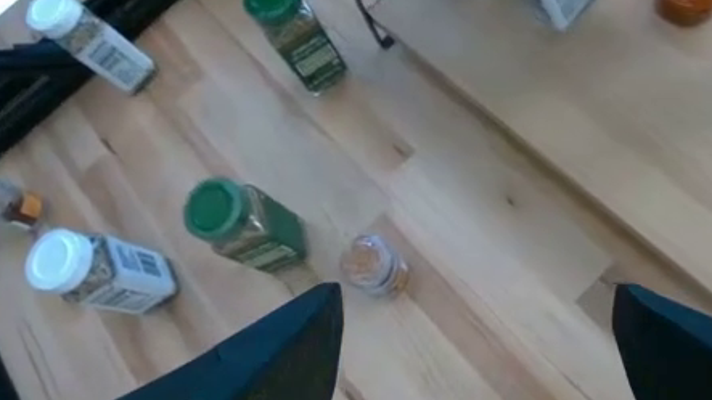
Question: Is my hand nearer to the white-capped jar located at (110, 275) or to the green-labelled jar located at (253, 230)?
Answer: the green-labelled jar

Question: What's the distance from my viewpoint to the white cap located at (60, 259)?
Answer: approx. 367 mm

Question: How far do I need to slide sideways to line up with the white cap located at (60, 259)?
Answer: 275 mm to the left

